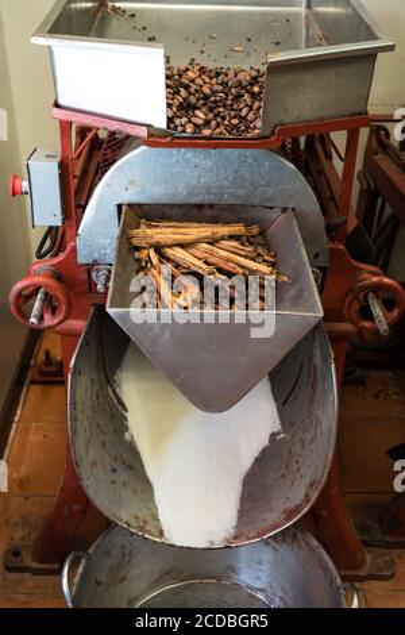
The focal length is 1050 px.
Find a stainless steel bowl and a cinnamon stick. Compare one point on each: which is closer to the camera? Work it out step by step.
Stainless steel bowl: at (203, 576), depth ≈ 179.2 cm
Cinnamon stick: at (238, 260), depth ≈ 148.7 cm
Compare the depths: 148.7 < 179.2
Answer: cinnamon stick
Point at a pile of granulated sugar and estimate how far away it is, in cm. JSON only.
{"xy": [195, 451], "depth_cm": 156.1}
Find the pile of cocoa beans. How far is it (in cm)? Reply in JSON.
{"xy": [215, 100], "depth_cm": 155.9}
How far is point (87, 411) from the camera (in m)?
1.497
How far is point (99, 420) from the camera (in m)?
1.533
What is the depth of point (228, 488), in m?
1.533
